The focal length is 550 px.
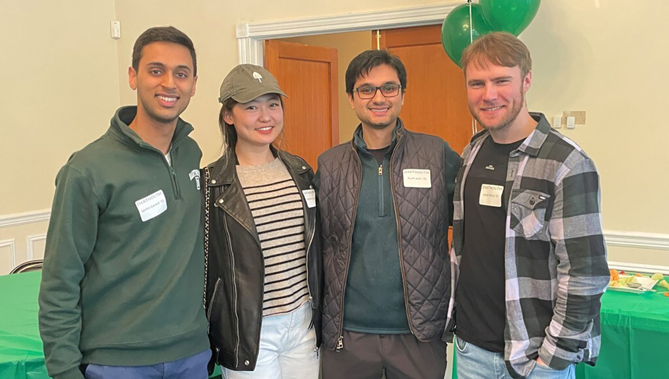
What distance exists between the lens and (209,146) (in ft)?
15.4

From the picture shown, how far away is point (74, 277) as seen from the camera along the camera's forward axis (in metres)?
1.38

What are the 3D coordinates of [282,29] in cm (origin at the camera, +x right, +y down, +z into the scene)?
(-40, -123, 423)

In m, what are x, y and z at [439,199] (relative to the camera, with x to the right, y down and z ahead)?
(0.35, 0.03, 1.85)

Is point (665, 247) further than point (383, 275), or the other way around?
point (665, 247)

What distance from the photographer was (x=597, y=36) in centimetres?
327

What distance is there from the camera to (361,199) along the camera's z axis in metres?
1.85

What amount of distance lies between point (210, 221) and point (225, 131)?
13.3 inches

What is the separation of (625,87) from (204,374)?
2.87 metres

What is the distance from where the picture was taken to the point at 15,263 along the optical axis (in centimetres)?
429

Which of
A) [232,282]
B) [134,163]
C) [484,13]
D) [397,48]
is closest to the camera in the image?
[134,163]

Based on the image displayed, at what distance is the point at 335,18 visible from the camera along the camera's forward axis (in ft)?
13.2

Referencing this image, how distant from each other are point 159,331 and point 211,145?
3.34 m

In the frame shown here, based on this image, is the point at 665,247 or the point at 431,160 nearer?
the point at 431,160

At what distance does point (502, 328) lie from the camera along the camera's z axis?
1.58 metres

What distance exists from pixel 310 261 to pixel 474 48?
856 millimetres

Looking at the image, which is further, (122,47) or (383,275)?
(122,47)

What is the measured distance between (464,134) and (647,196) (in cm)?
126

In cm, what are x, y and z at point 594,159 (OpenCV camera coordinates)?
(159, -19, 338)

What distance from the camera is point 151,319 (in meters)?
1.47

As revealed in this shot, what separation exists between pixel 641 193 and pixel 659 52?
816mm

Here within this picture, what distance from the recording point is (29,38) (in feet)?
14.1

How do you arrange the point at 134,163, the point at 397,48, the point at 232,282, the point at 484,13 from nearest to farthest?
the point at 134,163
the point at 232,282
the point at 484,13
the point at 397,48
